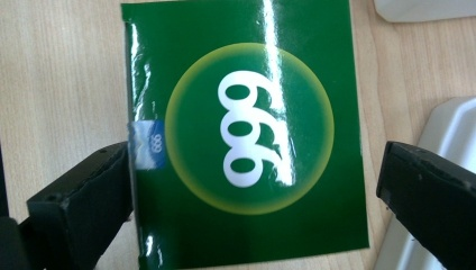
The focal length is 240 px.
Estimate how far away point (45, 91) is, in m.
0.146
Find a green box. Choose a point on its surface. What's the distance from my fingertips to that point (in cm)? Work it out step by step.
Where the fingertips would meet: pixel (256, 153), depth ≈ 11.2 cm
Green box: pixel (245, 140), depth ≈ 7.7 cm
Ahead = object depth - fingertip depth = 7.7 - 11.2 = -3.5 cm
Right of the fingertips ≈ -0.6 cm
Down from the fingertips ≈ -0.7 cm
Distance = sqrt(ahead^2 + right^2 + down^2) = sqrt((-3.5)^2 + (-0.6)^2 + (-0.7)^2) = 3.6 cm
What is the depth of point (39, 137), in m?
0.145
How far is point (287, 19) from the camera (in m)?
0.079
